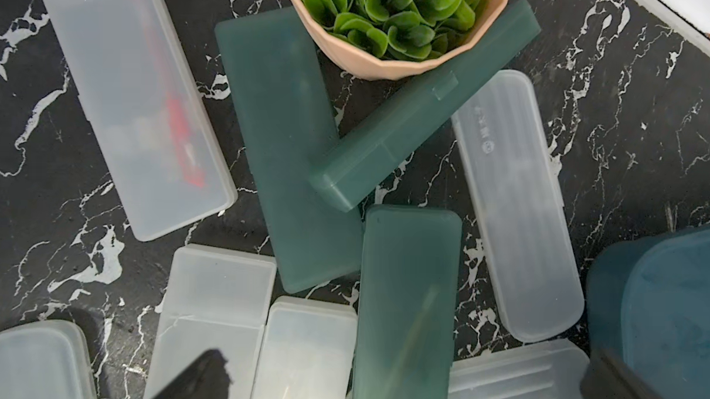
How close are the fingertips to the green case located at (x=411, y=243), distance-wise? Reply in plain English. About 6.9in straight-line.
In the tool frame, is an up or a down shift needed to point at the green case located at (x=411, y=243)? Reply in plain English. Shift down.
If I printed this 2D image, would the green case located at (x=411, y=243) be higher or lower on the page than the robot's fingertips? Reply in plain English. In the 2D image, the green case located at (x=411, y=243) appears higher than the robot's fingertips.
